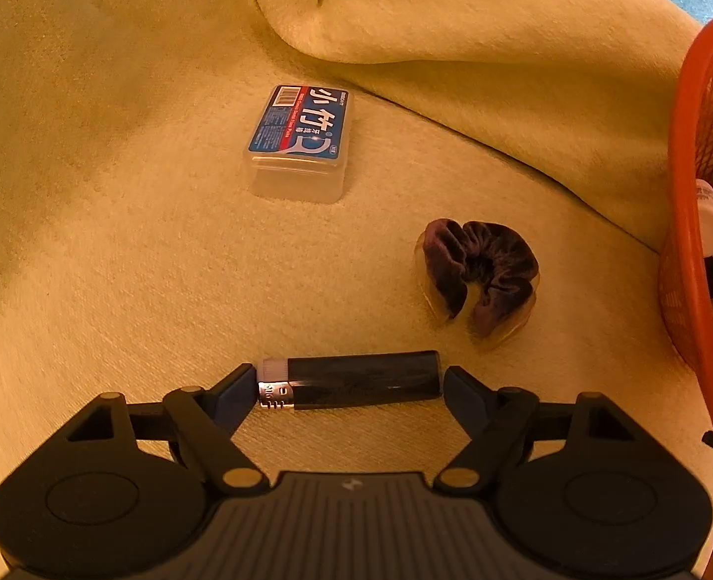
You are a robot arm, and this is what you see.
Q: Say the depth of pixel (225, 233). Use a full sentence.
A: The camera sees pixel (225, 233) at a depth of 19.2cm.
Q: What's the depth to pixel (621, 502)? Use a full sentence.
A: In this image, the depth of pixel (621, 502) is roughly 4.5cm.
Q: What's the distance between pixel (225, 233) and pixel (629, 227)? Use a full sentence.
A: In the real scene, pixel (225, 233) and pixel (629, 227) are separated by 28.4cm, point to point.
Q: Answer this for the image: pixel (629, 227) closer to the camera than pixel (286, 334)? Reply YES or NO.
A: NO
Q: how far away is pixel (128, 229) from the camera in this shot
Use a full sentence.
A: Measured from the camera, pixel (128, 229) is 18.7cm away.
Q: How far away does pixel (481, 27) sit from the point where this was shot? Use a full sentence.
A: The distance between the lens and pixel (481, 27) is 16.8cm.
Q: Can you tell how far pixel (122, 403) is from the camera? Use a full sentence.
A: In this image, the depth of pixel (122, 403) is roughly 8.1cm.
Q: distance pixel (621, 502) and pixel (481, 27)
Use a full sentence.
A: The distance separating pixel (621, 502) and pixel (481, 27) is roughly 23.1cm.
